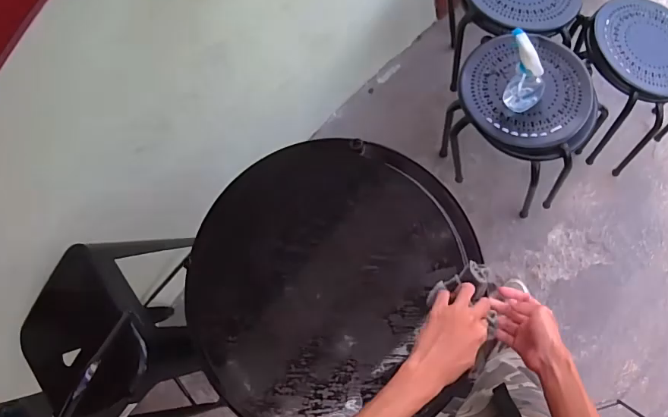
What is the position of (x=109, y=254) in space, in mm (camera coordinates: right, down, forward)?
(-424, 62, 806)

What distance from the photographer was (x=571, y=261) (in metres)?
1.249

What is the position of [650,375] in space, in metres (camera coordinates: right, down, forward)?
(0.939, 0.464, 1.094)

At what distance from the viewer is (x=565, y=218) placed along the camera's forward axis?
4.193 ft

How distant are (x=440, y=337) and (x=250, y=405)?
335 mm

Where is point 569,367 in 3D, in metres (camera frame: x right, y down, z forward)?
(0.281, 0.184, 0.483)

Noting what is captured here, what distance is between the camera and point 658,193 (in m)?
1.225

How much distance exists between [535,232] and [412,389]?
995mm

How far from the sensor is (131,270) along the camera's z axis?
4.294ft

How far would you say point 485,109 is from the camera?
3.050 ft

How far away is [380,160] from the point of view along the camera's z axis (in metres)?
0.690

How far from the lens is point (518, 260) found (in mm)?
1303

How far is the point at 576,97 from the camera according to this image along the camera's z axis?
2.911 ft

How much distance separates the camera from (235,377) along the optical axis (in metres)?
0.683
